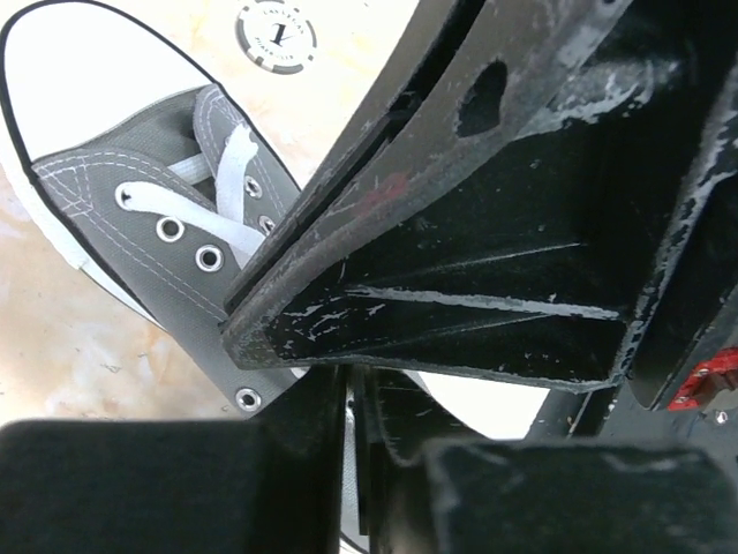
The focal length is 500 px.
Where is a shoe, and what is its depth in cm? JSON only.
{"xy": [152, 184], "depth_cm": 16.3}
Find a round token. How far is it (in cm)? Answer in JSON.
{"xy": [275, 31], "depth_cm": 24.5}
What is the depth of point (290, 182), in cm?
20.3
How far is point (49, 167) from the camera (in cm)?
15.9
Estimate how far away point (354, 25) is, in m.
0.269
